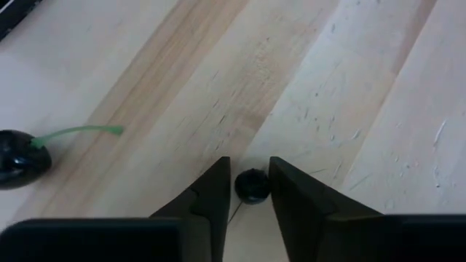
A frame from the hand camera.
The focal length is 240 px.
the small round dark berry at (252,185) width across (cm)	1.5
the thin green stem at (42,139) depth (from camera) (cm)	10.7
